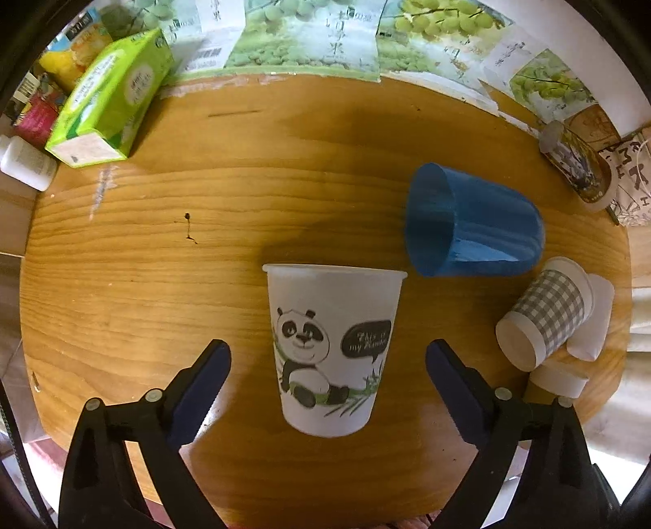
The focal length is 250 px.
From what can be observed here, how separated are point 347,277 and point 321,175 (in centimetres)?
10.2

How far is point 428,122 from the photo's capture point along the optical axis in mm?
182

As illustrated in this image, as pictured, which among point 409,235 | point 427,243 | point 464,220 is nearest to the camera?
point 464,220

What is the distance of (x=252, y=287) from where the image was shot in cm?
16.0

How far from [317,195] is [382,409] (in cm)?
16.3

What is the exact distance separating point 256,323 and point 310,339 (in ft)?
0.231

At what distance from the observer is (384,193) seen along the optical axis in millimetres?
173

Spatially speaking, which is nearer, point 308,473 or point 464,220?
point 464,220

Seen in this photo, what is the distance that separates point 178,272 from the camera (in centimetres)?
15.5

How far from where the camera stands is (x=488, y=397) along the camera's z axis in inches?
2.52

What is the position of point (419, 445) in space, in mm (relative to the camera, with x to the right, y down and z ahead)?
(81, 149, 166)

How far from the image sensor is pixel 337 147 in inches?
6.77

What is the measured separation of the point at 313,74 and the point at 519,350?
28.7 cm

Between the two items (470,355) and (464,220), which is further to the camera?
(470,355)

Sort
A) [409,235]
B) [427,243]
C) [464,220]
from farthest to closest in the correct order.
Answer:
[409,235], [427,243], [464,220]

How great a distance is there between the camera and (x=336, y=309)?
9.7cm

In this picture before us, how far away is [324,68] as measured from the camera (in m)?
0.176

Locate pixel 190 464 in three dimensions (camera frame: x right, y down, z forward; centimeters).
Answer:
(-11.8, 16.8, 14.5)

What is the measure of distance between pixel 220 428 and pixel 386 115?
0.935 feet

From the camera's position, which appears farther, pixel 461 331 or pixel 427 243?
pixel 461 331

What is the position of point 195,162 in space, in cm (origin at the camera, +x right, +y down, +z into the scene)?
(-10.0, -8.3, 16.0)

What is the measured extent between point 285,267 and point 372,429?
0.480 ft

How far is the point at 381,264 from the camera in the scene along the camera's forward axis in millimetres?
169
